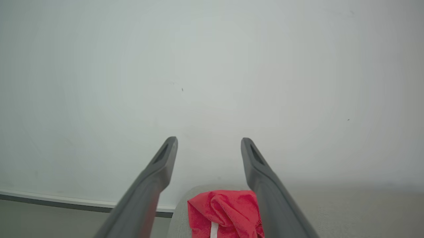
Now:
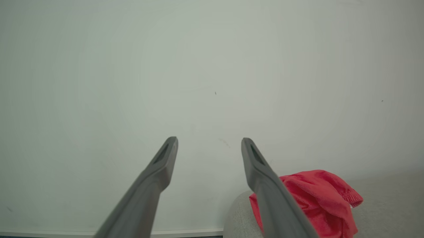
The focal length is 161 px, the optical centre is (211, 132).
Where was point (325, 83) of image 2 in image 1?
[323, 105]
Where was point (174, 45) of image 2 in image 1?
[167, 44]
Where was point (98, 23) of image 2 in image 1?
[91, 13]
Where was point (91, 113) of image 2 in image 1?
[86, 102]
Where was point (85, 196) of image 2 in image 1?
[82, 172]
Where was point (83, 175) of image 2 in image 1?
[80, 154]
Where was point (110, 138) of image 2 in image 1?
[103, 127]
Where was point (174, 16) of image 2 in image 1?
[168, 12]
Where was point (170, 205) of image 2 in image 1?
hidden
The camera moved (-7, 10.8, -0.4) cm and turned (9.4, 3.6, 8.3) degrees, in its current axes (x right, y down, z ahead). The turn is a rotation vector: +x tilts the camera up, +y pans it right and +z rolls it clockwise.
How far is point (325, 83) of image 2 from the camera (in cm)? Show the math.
Match in image 1: (323, 105)
Lens distortion: small
Corrected for the turn = (323, 105) rotated by (-9.4, -3.6, -8.3) degrees = (304, 118)
Parallax in y = 118 - 83 = 35 px
Pixels from centre = 118 - 132 = -14 px
Depth = (focal length · move down - pixels from centre · move ahead) / parallax = (161 · 10.8 - (-14) · (-0.4)) / 35 = (1738.8 - 5.6) / 35 = 1733.2 / 35 = 49.5 cm
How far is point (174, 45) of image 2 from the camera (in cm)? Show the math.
Match in image 1: (167, 44)
Lens distortion: small
Corrected for the turn = (167, 44) rotated by (-9.4, -3.6, -8.3) degrees = (149, 82)
Parallax in y = 82 - 45 = 37 px
Pixels from centre = 82 - 132 = -50 px
Depth = (focal length · move down - pixels from centre · move ahead) / parallax = (161 · 10.8 - (-50) · (-0.4)) / 37 = (1738.8 - 20) / 37 = 1718.8 / 37 = 46.5 cm
